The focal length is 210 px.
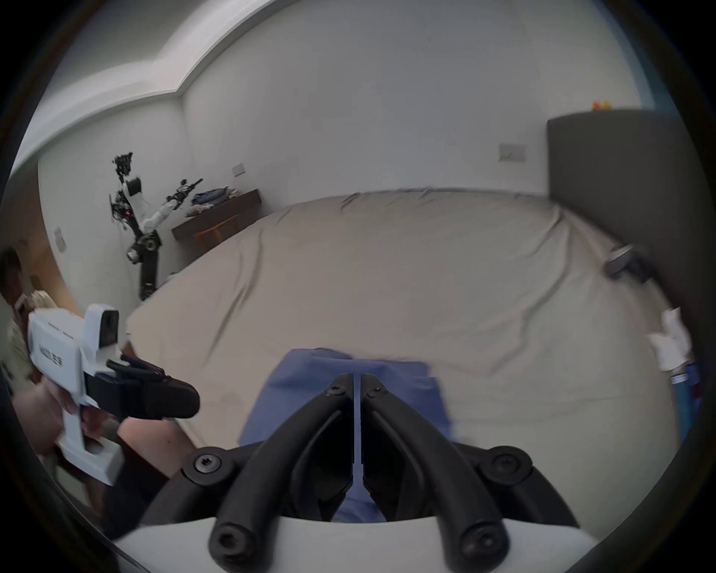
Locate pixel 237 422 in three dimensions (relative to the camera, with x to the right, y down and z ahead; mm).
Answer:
(-173, 195, 230)

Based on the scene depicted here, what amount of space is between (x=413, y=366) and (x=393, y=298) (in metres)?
0.156

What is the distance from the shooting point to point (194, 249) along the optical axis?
1.878m

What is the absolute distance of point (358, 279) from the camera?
47.7 cm

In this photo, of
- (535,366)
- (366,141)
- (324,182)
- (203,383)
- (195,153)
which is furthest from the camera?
(195,153)

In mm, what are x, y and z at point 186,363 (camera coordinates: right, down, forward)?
(-374, 167, 343)

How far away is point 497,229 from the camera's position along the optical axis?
0.560 m

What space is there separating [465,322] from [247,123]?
2.067m

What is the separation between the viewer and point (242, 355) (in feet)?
1.121

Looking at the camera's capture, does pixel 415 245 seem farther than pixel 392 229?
No

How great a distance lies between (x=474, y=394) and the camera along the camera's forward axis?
0.207 m

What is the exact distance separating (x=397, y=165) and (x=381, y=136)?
214 millimetres

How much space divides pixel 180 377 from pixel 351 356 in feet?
1.219

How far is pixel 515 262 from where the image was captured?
403 mm

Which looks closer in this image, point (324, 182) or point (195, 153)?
point (324, 182)

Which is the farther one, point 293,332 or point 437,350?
point 293,332

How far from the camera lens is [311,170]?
4.597 ft

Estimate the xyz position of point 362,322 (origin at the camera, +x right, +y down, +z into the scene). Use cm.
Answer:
(0.7, 6.0, 35.9)

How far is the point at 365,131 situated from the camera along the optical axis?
1.114 meters

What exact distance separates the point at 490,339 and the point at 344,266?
38.1 cm

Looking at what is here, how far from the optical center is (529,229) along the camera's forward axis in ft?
1.722

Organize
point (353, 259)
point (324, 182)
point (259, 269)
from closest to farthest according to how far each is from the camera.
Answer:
point (353, 259) → point (259, 269) → point (324, 182)

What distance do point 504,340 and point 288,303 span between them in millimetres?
421
